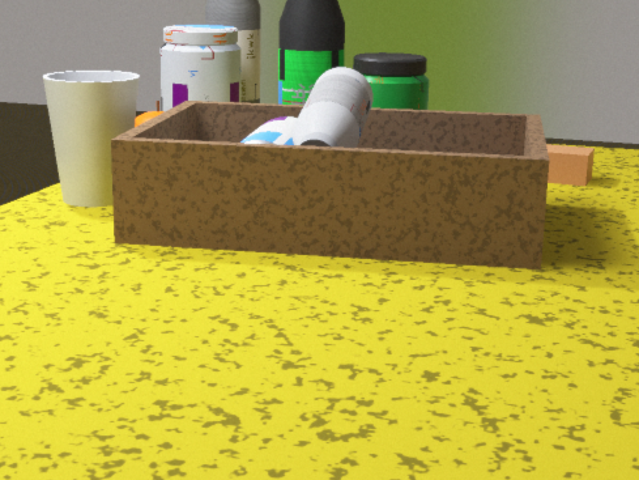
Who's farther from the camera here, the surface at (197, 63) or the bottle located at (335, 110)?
the surface at (197, 63)

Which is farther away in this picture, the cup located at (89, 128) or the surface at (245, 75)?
The surface at (245, 75), by depth.

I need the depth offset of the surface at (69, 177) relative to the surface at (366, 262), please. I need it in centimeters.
Roughly 13.4 cm farther from the camera.

